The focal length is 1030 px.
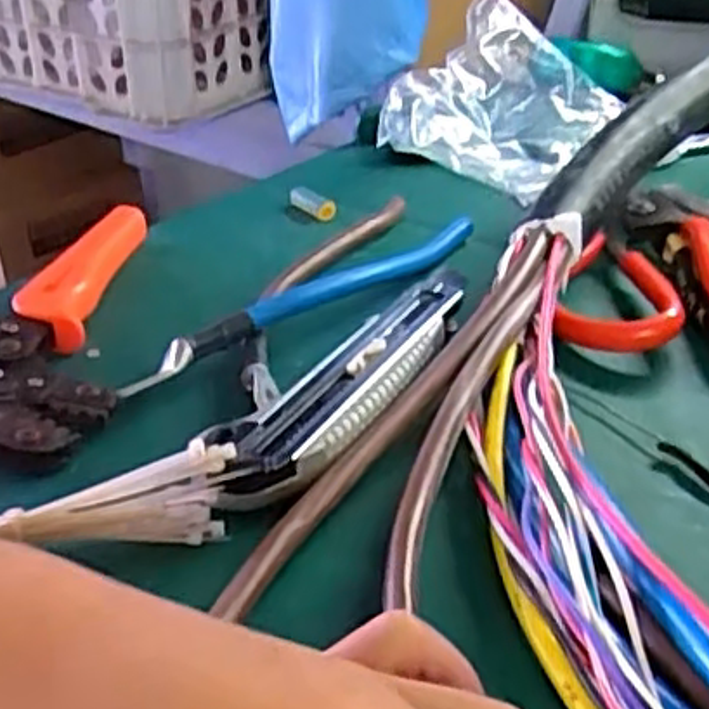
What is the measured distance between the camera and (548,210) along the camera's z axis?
0.46m

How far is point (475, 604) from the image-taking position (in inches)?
11.30

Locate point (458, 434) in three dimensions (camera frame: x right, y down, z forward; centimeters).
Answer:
(3.5, 2.7, 34.5)

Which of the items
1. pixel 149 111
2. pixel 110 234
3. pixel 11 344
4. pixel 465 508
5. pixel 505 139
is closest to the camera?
pixel 465 508

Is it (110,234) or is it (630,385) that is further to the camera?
(110,234)

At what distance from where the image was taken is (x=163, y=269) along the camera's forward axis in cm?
50.1

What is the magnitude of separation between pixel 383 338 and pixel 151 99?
636mm

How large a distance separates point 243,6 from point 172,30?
10.2cm

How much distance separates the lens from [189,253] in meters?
0.51

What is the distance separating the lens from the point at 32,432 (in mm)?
355

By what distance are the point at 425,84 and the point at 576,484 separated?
13.86 inches

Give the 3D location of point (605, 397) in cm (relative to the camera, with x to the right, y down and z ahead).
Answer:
(9.6, 1.7, 39.0)

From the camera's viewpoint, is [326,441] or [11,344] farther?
[11,344]

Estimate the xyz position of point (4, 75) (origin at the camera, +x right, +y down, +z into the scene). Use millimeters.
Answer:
(-344, -274, 1026)

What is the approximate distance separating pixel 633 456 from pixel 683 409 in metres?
0.04

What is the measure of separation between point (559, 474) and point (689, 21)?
452 mm

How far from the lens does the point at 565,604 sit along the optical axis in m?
0.27

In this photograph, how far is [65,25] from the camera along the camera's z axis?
0.96m

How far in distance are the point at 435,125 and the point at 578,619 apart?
1.215ft

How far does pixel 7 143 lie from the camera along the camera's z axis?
1.49 meters

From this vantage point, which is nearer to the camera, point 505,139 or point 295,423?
point 295,423

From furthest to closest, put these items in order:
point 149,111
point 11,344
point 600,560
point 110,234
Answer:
point 149,111 > point 110,234 > point 11,344 > point 600,560

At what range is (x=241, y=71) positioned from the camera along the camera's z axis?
1.01 meters
